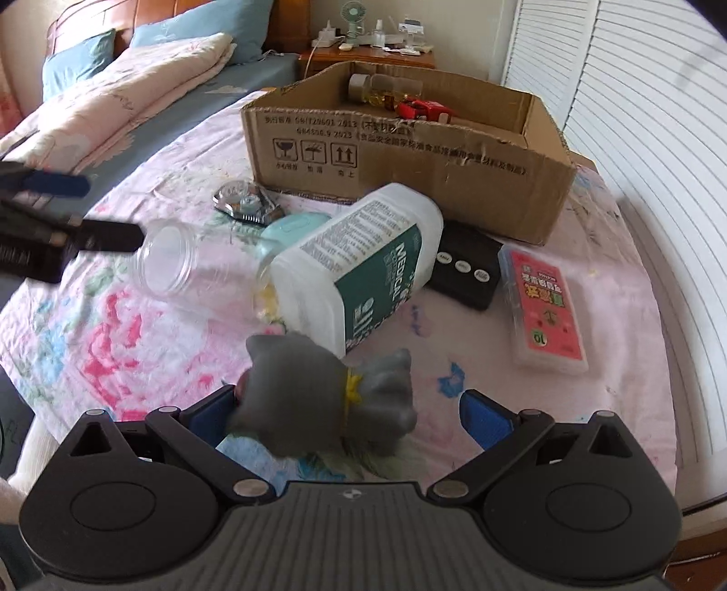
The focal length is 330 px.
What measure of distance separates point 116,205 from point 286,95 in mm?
207

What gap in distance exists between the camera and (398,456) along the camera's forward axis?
0.150 meters

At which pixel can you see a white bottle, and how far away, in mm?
[364, 268], 144 mm

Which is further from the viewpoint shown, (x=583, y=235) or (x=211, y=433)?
(x=583, y=235)

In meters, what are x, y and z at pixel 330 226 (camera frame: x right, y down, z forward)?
(-0.010, -0.039, 0.153)

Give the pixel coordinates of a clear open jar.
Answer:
[191,268]

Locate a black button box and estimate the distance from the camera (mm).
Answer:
(464, 268), 214 mm

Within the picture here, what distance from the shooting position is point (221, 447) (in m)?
0.149

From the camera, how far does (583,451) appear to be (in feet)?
0.205

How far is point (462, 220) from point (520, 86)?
118.7 centimetres

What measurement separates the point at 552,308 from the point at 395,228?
0.393 ft

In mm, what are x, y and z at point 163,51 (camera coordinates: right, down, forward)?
(-672, -927, 796)

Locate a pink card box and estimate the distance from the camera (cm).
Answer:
[545,309], 18.9 cm

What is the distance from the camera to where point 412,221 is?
15.9cm

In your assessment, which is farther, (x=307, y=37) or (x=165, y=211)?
(x=307, y=37)

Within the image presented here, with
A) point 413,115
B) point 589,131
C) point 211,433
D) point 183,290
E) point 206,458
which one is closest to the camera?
point 206,458

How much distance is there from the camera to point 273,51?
1031 millimetres

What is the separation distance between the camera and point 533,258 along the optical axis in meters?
0.215

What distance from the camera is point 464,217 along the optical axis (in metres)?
0.238

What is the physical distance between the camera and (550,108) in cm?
70.6

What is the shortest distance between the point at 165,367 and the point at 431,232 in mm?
166
